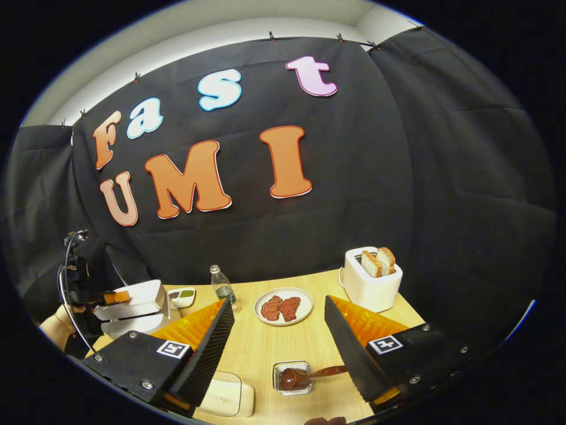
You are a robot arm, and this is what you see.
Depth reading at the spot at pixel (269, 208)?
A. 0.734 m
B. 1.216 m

A

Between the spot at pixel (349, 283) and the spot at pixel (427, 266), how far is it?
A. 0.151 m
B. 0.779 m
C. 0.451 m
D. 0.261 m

C

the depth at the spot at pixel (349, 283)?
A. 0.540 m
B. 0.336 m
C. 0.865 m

A

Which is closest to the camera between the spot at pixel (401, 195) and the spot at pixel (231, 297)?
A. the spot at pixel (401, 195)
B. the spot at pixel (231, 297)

B

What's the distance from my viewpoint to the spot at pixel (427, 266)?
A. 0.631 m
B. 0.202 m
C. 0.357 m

A

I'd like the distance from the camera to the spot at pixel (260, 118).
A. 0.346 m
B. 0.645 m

B

